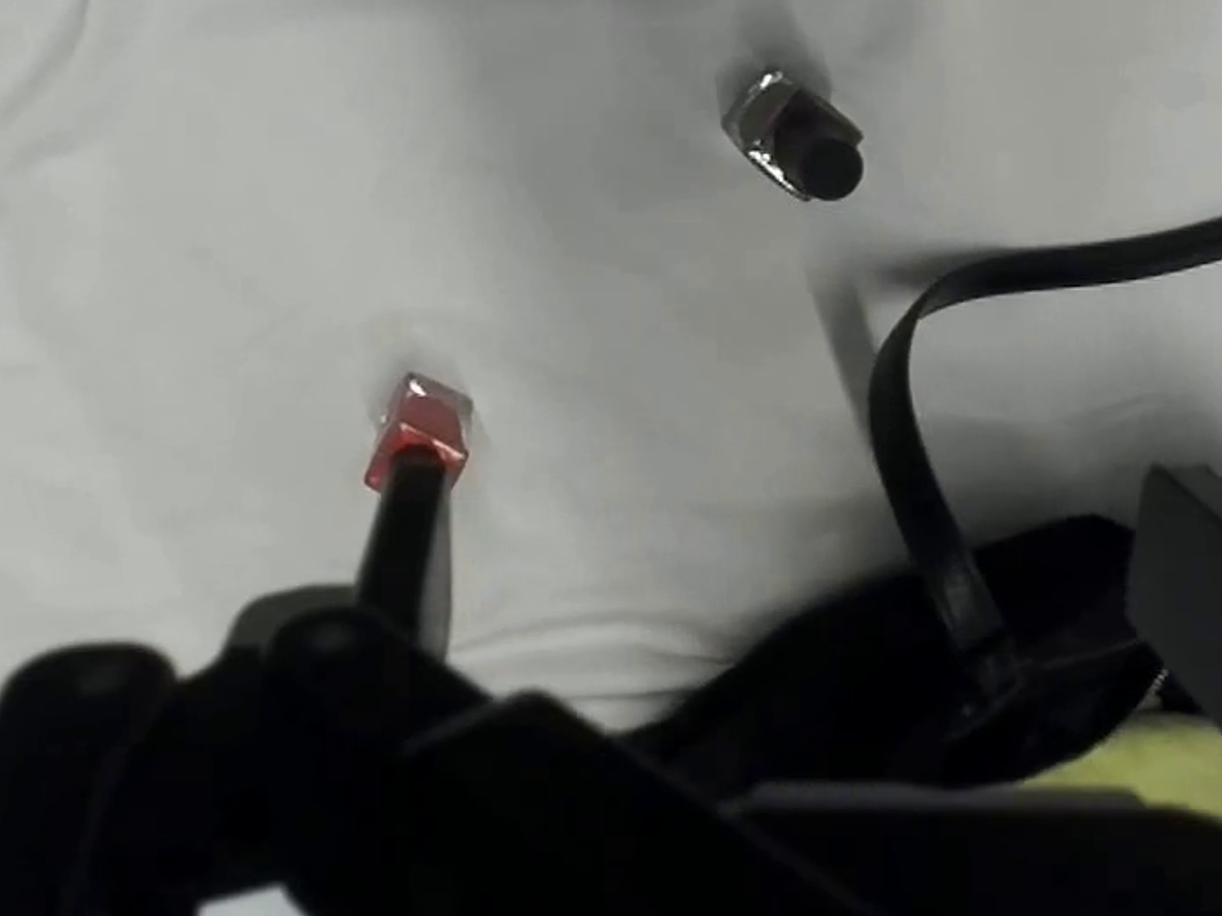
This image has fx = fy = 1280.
[request] Is the dark bottle located at (784, 126)'s width bigger than 2 inches?
[reply] No.
[request] Distance from camera: which is greater, the dark bottle located at (784, 126) or the red nail polish bottle located at (423, 427)? Answer in a sentence.
[reply] Of the dark bottle located at (784, 126) and the red nail polish bottle located at (423, 427), the one with the larger depth is the red nail polish bottle.
